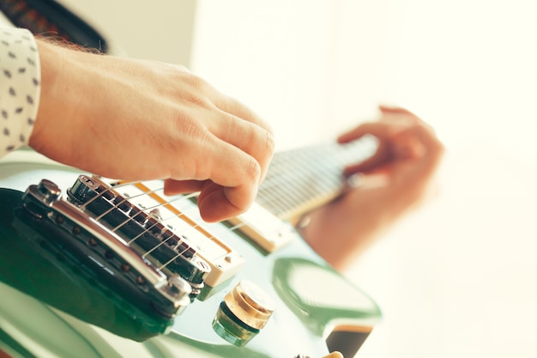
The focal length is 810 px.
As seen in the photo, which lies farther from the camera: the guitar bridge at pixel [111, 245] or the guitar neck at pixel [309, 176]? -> The guitar neck.
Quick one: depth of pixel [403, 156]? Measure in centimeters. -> 78.7 cm.
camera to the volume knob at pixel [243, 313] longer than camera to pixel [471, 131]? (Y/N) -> N.
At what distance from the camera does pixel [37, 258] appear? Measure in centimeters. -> 33.8 cm.
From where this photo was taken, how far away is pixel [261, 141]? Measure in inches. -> 15.2 in.
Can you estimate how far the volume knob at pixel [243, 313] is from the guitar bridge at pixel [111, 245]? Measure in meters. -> 0.070 m.
